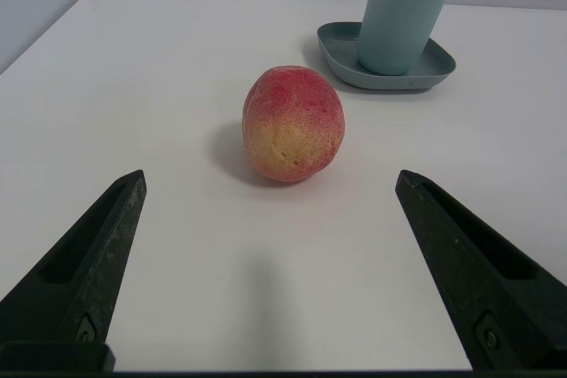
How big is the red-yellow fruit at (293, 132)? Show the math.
Actual size ≈ 7.4 cm
Opposite edges: (293, 66), (293, 181)
Apparent size = 181 − 66 = 115 px
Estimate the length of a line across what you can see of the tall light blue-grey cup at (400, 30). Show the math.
Actual size ≈ 6.5 cm
Opposite edges: (363, 20), (428, 38)
Apparent size = √((428 − 363)² + (38 − 20)²) = 67 px
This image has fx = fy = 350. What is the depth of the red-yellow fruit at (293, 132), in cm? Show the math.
Distance = focal length × actual size ÷ apparent size = 350 × 7.4 ÷ 115 = 22.5 cm
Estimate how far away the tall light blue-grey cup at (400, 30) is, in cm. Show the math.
Distance = focal length × actual size ÷ apparent size = 350 × 6.5 ÷ 67 = 34.0 cm
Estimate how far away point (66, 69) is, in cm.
35.6
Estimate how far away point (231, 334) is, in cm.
17.1
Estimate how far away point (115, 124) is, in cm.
29.2
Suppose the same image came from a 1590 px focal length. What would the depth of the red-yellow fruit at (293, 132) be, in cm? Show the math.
Distance = focal length × actual size ÷ apparent size = 1590 × 7.4 ÷ 115 = 102.3 cm
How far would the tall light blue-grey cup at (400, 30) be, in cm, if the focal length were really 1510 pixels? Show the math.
Distance = focal length × actual size ÷ apparent size = 1510 × 6.5 ÷ 67 = 146.5 cm
